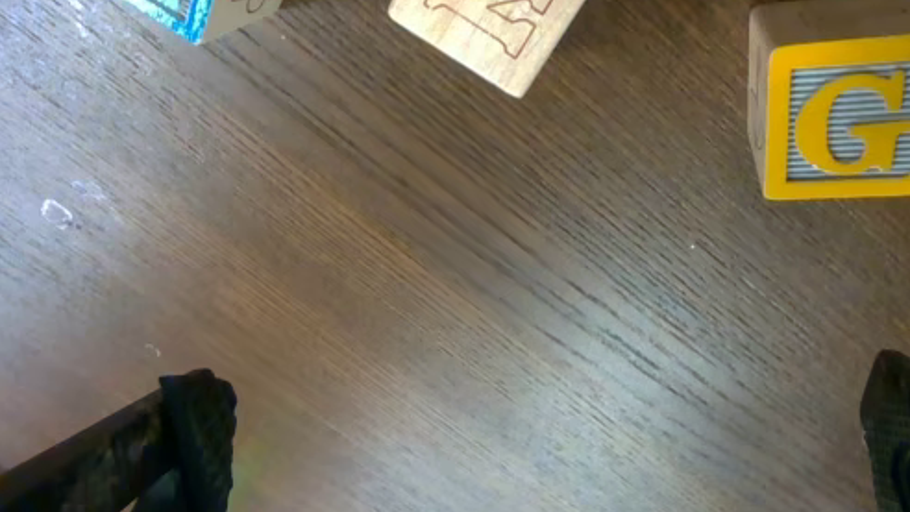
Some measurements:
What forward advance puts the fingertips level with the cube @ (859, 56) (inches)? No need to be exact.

It's 1 in.

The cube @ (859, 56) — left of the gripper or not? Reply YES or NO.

NO.

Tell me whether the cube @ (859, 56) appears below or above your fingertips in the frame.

The cube @ (859, 56) appears above the fingertips in the frame.

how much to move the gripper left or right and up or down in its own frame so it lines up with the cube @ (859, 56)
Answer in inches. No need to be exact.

It's 2 in right and 2 in up in the gripper's frame.

